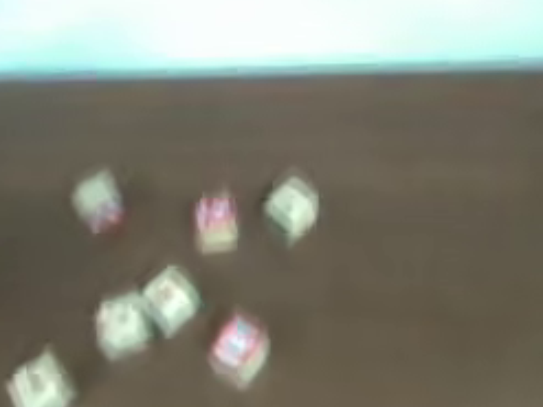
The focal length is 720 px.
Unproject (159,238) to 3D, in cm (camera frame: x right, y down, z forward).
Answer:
(-9.5, 2.9, 62.1)

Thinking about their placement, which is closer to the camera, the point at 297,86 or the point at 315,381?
the point at 315,381

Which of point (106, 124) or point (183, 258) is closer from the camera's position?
point (183, 258)

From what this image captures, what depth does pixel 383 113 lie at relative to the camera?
668mm

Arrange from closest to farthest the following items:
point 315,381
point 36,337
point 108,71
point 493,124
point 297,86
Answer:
point 315,381 < point 36,337 < point 493,124 < point 297,86 < point 108,71

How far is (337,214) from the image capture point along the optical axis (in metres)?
0.613

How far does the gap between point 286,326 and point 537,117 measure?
0.994 ft

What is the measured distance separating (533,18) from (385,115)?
16.2cm

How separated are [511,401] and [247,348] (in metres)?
0.191

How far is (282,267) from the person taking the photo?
0.590 metres

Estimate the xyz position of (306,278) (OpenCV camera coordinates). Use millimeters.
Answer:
(29, 60, 582)

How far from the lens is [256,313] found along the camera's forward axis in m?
0.570

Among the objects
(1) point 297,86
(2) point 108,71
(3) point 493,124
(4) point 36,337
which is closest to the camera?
(4) point 36,337

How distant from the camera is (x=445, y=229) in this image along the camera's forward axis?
23.26 inches

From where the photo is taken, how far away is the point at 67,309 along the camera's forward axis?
23.41 inches

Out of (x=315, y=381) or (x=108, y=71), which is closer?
(x=315, y=381)

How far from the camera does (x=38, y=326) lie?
58.9 centimetres

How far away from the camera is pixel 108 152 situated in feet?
2.242

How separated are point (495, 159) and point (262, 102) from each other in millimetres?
228

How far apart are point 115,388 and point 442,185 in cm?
31.5

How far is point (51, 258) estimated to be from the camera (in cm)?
62.3

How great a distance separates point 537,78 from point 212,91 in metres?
0.317

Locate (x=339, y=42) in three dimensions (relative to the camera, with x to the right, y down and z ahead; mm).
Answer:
(67, -157, 689)
